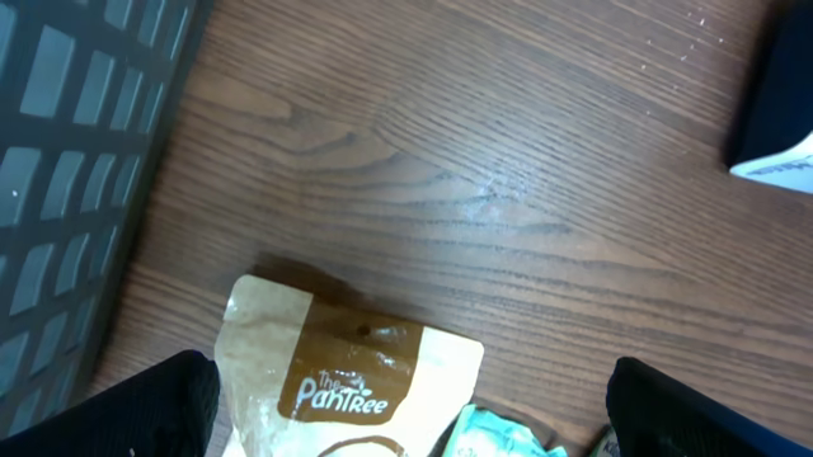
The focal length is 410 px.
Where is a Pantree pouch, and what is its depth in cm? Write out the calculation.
Position in the image: (348, 380)
Edge pixels: (216, 356), (449, 423)
Size in the image = √((449 - 216)² + (423 - 356)²) = 242 px
Actual size ≈ 14.2 cm
Distance from the camera = focal length × actual size / size in the image = 410 × 14.2 / 242 = 24.1 cm
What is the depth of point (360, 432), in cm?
23.7
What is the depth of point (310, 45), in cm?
24.0
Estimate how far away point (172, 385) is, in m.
0.082
